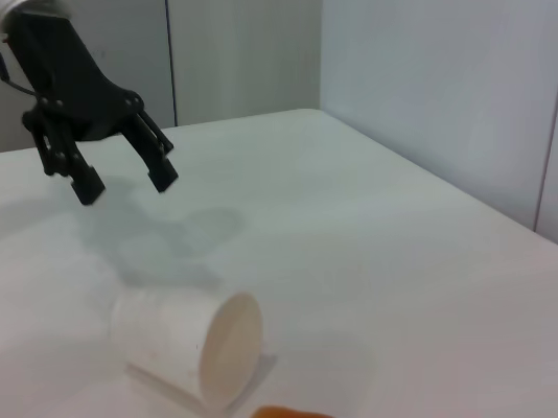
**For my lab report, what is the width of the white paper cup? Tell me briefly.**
Roughly 2.6 inches.

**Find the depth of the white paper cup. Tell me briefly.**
16.4 inches or so.

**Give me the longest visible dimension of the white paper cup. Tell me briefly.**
4.1 inches end to end.

